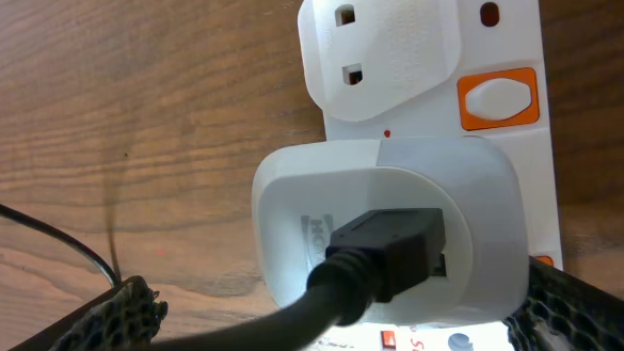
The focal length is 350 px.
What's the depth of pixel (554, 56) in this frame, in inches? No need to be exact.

4 in.

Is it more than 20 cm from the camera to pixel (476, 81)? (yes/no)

No.

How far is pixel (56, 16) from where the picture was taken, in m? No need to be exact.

0.20 m.

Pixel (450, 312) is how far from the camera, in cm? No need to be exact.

7 cm.

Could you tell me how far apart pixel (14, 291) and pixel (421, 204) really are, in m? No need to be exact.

0.32 m.

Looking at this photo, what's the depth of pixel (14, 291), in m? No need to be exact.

0.26 m.

